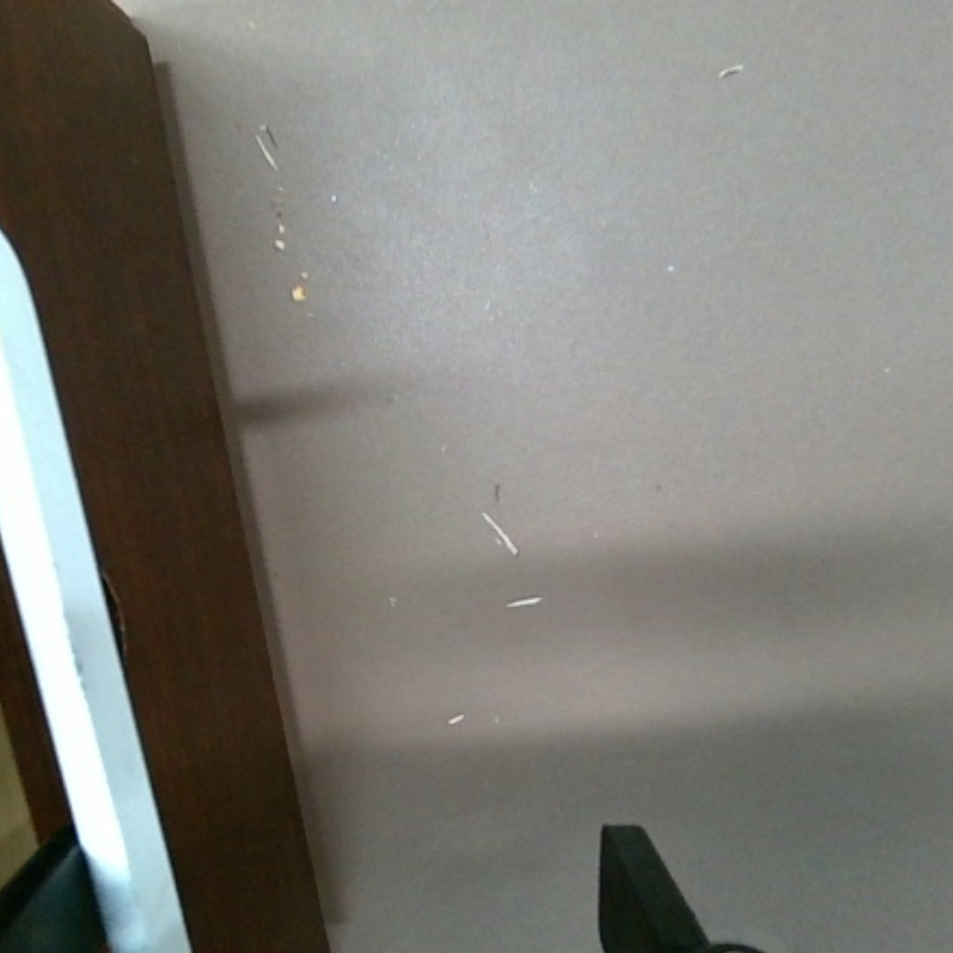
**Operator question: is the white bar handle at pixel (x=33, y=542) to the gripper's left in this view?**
Yes.

